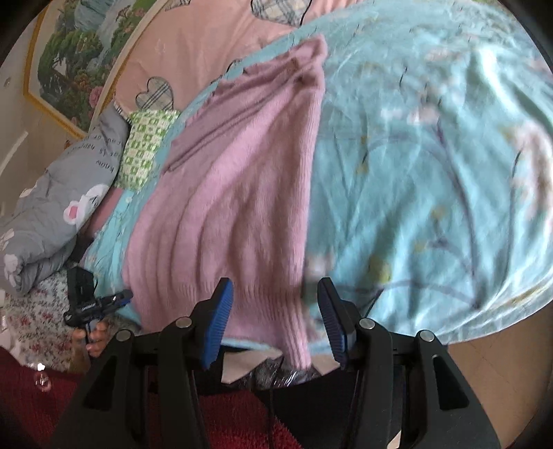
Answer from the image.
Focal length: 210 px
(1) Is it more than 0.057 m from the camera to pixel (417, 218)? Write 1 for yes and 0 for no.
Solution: 1
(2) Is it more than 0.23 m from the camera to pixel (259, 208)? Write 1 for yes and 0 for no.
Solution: 0
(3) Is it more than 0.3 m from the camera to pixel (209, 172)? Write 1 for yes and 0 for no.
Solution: 0
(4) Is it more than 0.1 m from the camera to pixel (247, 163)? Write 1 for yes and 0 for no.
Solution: 1
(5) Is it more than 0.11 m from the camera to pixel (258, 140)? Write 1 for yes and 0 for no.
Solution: 1
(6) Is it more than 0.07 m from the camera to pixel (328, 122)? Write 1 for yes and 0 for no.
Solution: 1
